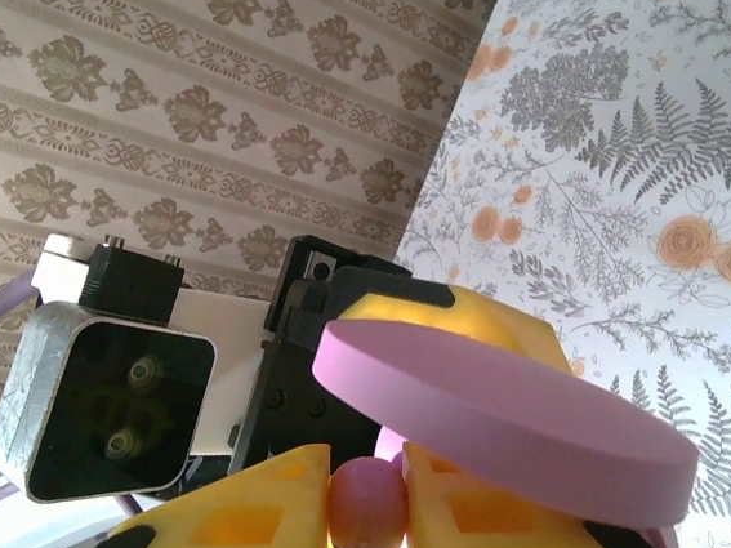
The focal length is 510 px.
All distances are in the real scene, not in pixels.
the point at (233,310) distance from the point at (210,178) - 515 mm
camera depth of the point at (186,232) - 646 mm
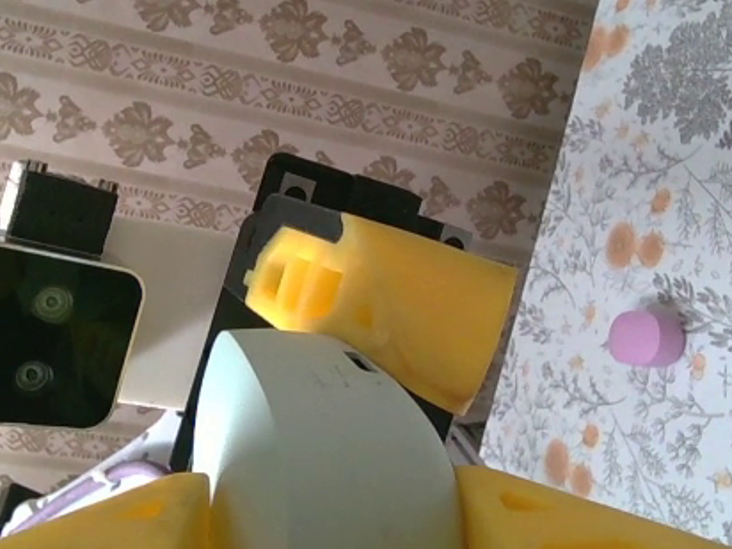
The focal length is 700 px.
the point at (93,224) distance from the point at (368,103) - 612 mm
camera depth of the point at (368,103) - 749 mm
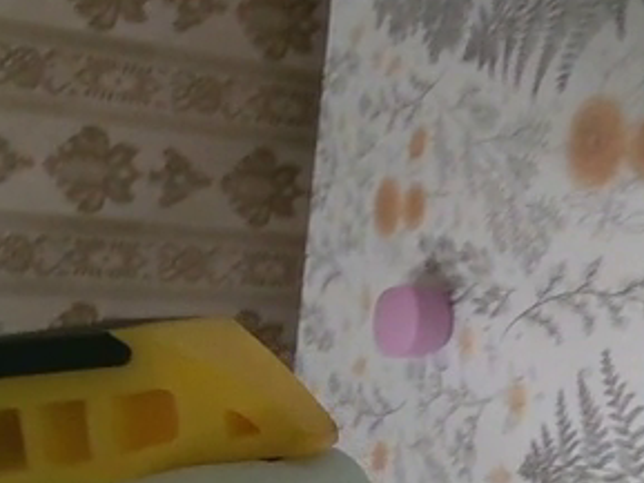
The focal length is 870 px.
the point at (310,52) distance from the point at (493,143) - 351 mm
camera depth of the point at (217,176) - 764 mm
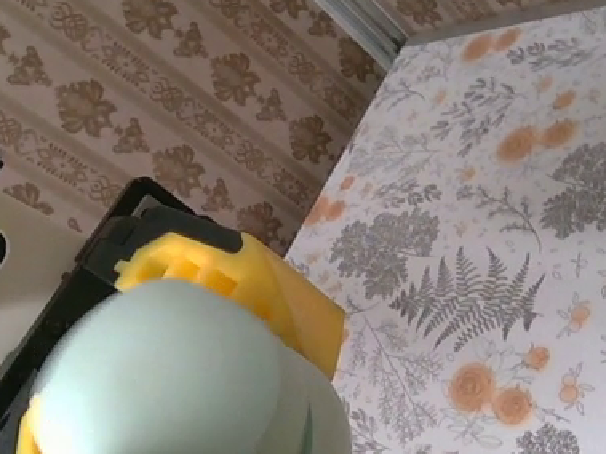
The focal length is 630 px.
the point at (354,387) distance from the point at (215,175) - 363 mm
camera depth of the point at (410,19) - 871 mm
